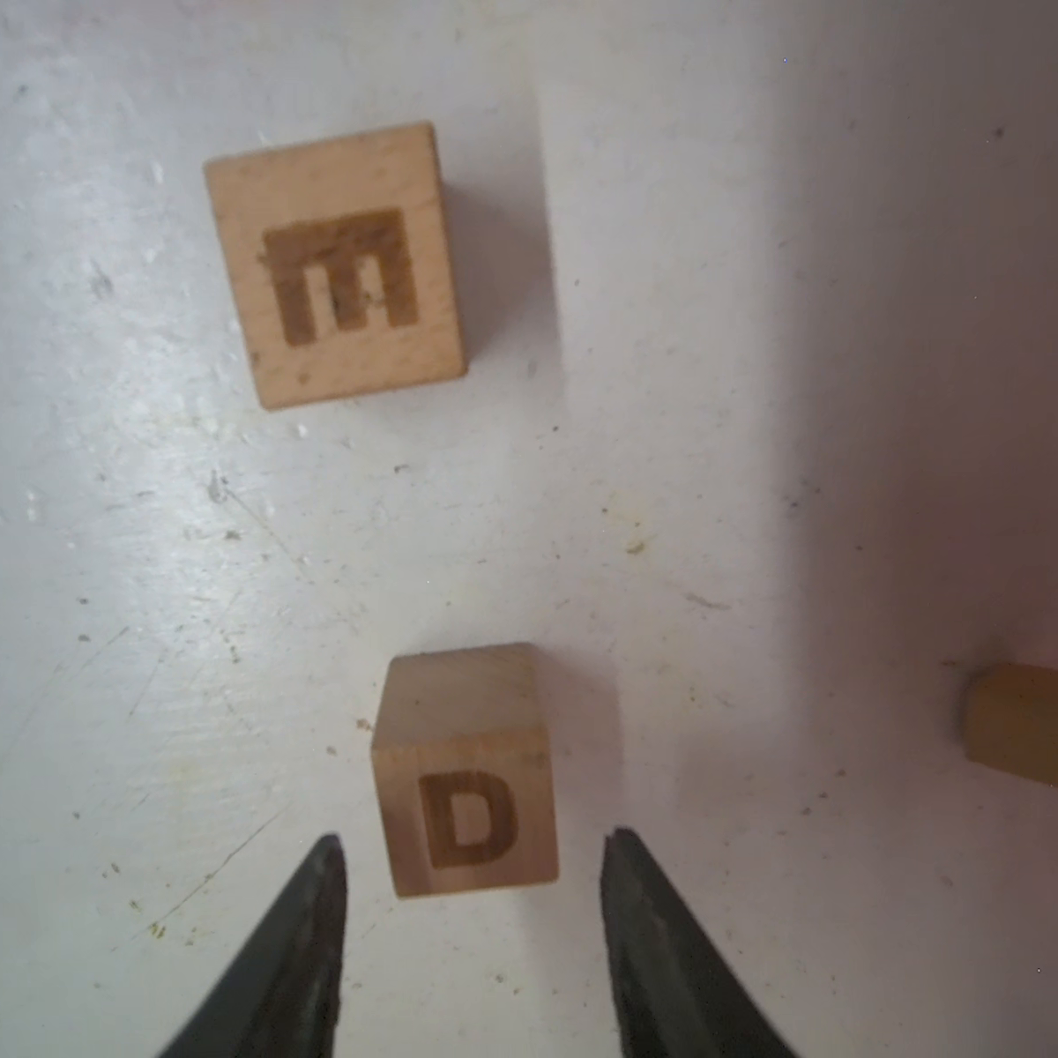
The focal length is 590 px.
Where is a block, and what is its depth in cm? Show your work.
Position in the image: (331, 214)
Edges: (231, 285), (448, 249)
Size in pixels = sqrt((448 - 231)**2 + (285 - 249)**2) = 220 px
Actual size ~ 3.0 cm
Depth = focal length * actual size / size in pixels = 590 * 3.0 / 220 = 8.0 cm
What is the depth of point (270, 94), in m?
0.099
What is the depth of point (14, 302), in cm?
10.6
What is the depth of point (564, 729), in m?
0.132
